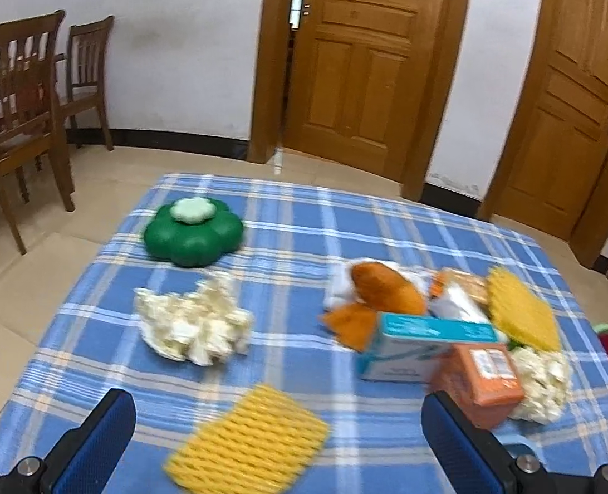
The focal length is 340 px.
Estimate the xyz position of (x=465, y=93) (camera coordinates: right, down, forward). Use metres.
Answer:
(0.804, -0.786, 1.458)

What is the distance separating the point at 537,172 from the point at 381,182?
103.1 centimetres

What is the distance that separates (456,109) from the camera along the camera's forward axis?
1514 millimetres

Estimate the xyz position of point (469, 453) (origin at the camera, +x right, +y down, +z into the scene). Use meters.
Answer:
(0.044, 0.051, 0.069)

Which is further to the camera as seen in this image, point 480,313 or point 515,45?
point 515,45

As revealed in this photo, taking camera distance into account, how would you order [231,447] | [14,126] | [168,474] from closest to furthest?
[168,474]
[231,447]
[14,126]

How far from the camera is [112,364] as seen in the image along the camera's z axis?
197 millimetres

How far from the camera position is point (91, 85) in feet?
5.67

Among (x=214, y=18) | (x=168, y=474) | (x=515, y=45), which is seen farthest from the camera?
(x=214, y=18)

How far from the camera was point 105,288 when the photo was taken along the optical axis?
25.3 centimetres

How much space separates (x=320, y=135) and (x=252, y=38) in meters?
0.75

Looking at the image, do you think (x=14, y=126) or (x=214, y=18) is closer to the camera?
(x=14, y=126)

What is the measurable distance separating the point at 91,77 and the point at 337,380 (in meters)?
2.34

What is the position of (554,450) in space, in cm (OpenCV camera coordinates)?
(20.0, 14.6, 17.6)

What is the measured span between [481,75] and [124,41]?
1987 millimetres

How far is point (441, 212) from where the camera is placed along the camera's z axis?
0.46m

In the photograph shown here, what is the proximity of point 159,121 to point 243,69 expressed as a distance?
0.65 metres

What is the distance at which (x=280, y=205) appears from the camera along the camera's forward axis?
0.40m

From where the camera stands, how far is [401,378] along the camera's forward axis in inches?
8.55

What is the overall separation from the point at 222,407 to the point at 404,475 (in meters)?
0.12

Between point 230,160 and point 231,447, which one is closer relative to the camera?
point 231,447

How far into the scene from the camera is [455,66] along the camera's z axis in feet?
4.59

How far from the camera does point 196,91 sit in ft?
5.80
